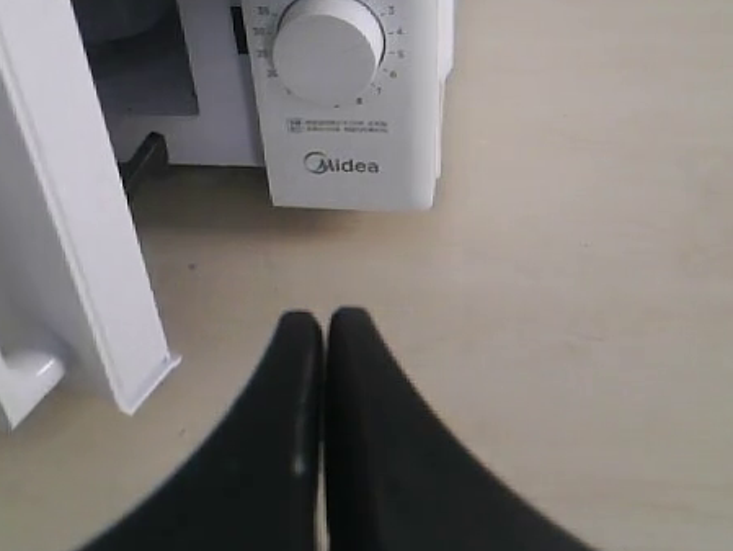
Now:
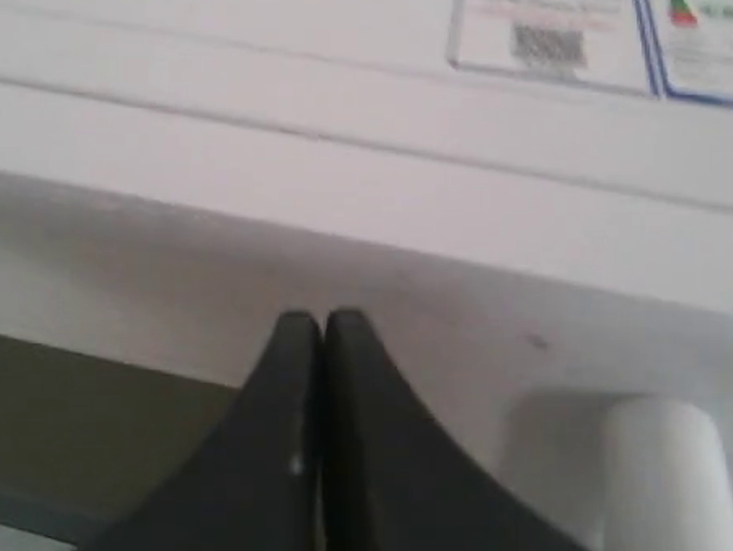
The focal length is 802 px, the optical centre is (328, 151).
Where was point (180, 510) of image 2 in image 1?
on the gripper
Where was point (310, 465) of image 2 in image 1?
on the gripper
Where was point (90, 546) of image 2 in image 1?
on the gripper
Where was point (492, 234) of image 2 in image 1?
out of view
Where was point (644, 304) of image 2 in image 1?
out of view
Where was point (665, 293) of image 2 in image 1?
out of view
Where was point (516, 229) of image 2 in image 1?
out of view
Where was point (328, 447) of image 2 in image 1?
on the gripper
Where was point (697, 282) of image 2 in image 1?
out of view
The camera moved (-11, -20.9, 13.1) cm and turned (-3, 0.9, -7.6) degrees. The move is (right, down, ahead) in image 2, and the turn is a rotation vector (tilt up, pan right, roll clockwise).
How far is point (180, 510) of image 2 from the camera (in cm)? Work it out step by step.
In image 1: it moves with the camera, so can't triangulate
Estimated depth ≈ 6.8 cm
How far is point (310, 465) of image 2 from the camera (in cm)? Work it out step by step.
In image 1: it moves with the camera, so can't triangulate
Estimated depth ≈ 8.0 cm
